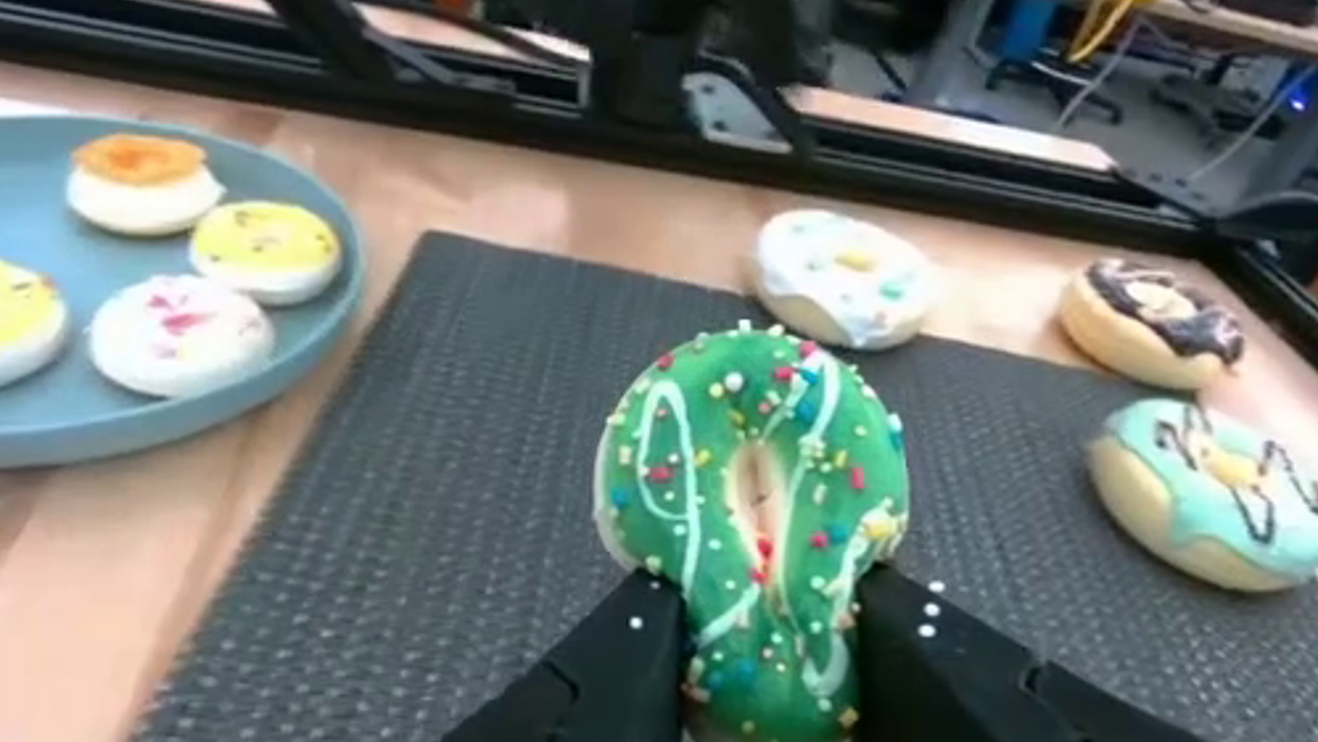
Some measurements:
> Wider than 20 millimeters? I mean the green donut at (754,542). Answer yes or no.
yes
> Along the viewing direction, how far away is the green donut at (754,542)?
9.2 centimeters
